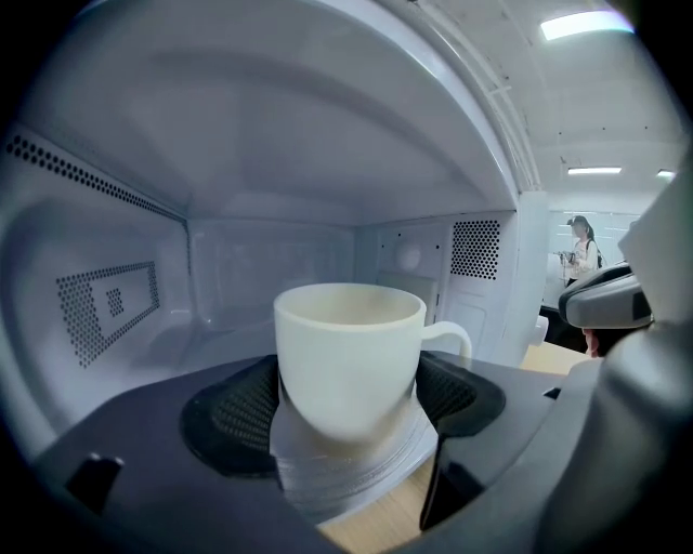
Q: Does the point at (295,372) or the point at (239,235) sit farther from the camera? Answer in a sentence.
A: Of the point at (295,372) and the point at (239,235), the one with the larger depth is the point at (239,235).
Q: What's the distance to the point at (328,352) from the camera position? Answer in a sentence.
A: The point at (328,352) lies at roughly 5.4 cm from the camera.
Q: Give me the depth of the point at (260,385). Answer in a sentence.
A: In camera coordinates, the point at (260,385) has a depth of 5.9 cm.
